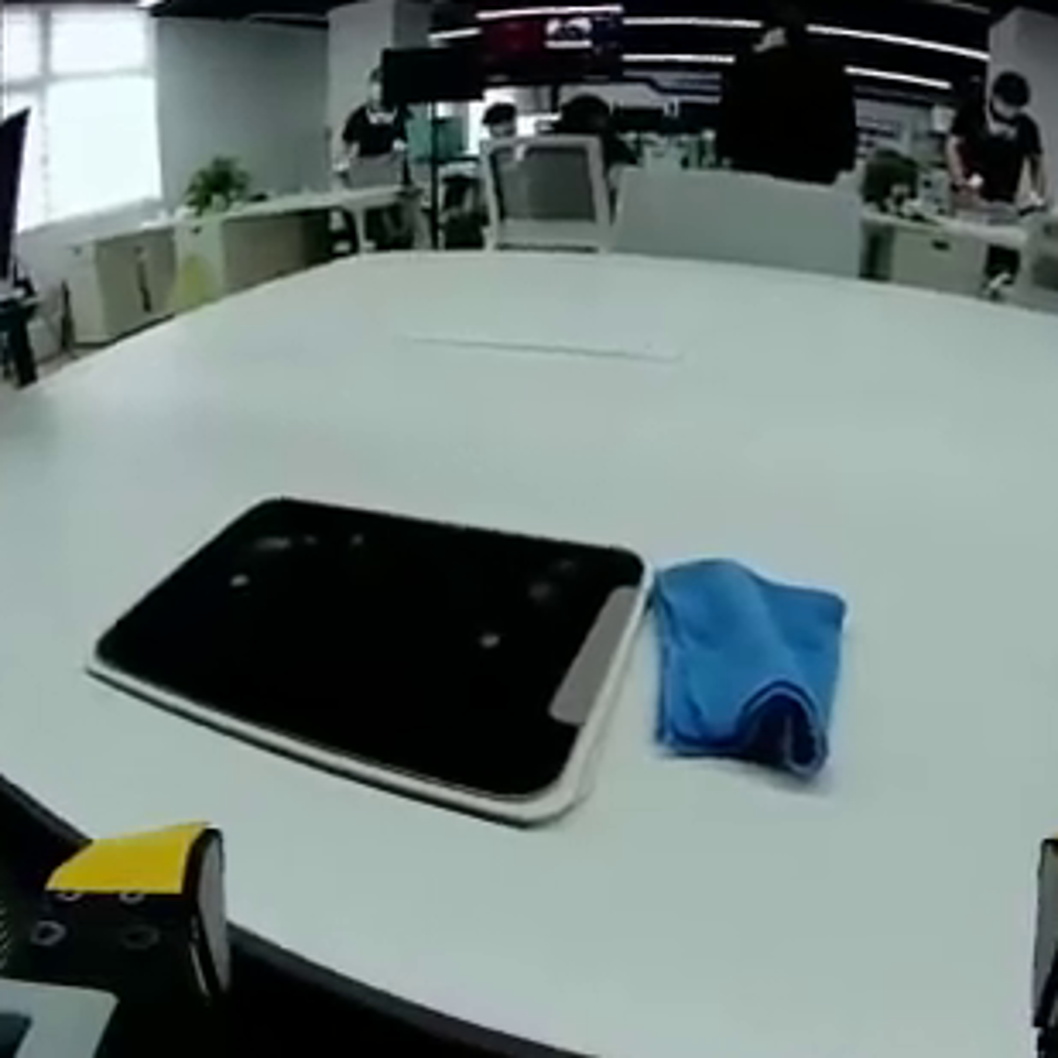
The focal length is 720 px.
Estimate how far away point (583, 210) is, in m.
2.21
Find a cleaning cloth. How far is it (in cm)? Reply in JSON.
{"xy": [751, 659], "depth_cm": 24.3}
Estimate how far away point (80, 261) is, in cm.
370.3
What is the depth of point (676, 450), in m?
0.47
